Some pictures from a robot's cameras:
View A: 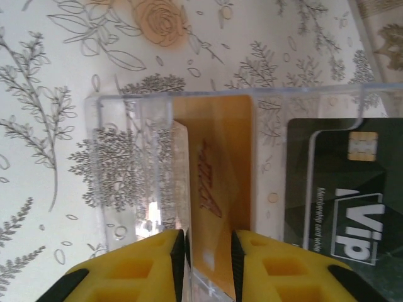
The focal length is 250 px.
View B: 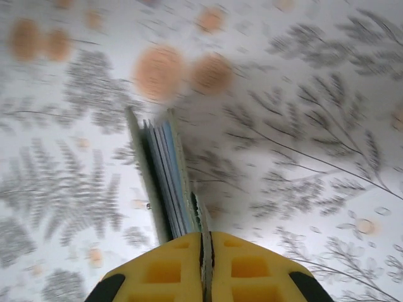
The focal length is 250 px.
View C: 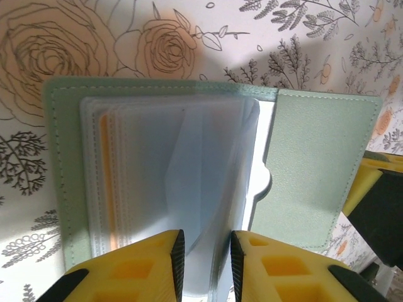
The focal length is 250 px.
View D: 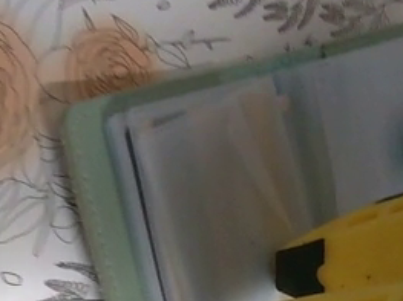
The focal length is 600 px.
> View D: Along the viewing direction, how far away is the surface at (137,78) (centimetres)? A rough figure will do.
Approximately 17 centimetres.
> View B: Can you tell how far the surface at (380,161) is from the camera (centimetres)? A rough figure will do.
Approximately 14 centimetres.
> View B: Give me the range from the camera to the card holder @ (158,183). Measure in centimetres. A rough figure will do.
Approximately 17 centimetres.
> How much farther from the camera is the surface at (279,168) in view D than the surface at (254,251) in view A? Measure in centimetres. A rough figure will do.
12 centimetres.
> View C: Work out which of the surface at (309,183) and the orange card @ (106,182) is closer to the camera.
The orange card @ (106,182).
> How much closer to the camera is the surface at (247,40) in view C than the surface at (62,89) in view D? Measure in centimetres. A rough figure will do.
4 centimetres.
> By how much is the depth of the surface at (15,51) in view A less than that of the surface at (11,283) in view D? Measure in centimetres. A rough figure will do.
3 centimetres.
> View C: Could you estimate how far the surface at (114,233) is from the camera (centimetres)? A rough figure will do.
Approximately 11 centimetres.
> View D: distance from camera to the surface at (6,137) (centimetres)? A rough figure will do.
Approximately 15 centimetres.
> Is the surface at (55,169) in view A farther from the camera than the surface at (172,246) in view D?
No.
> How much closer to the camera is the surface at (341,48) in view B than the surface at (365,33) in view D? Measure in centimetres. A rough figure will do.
9 centimetres.
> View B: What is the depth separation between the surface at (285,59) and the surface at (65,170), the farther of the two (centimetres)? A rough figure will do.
Approximately 7 centimetres.
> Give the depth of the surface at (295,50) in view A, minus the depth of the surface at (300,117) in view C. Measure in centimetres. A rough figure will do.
6 centimetres.
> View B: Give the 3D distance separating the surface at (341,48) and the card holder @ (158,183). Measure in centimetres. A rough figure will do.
Approximately 14 centimetres.
